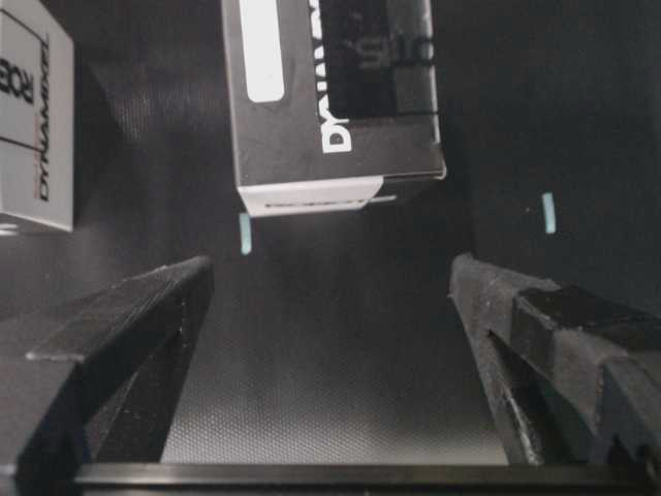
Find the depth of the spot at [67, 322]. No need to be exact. 4 inches
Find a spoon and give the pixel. no spoon in view
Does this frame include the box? yes
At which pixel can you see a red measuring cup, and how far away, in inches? not in view
